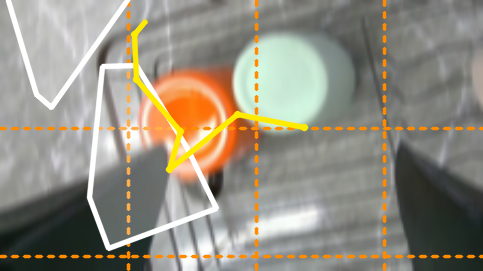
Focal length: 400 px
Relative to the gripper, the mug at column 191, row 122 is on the left.
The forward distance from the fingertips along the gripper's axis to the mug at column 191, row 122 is 10.5 centimeters.
